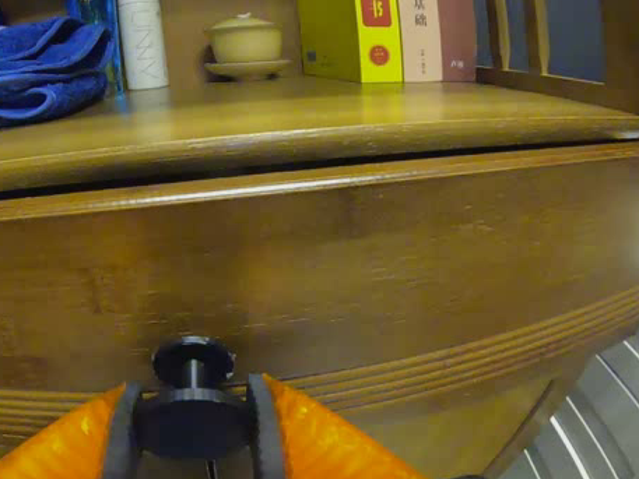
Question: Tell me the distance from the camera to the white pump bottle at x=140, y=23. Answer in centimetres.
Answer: 37.8 centimeters

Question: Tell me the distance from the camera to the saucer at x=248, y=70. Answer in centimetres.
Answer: 40.2 centimeters

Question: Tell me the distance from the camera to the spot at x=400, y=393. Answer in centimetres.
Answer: 18.3 centimeters

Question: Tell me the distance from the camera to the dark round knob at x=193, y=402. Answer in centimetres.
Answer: 11.5 centimeters

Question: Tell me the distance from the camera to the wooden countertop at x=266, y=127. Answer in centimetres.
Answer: 17.4 centimeters

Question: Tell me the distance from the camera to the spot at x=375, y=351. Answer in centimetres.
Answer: 17.5 centimeters

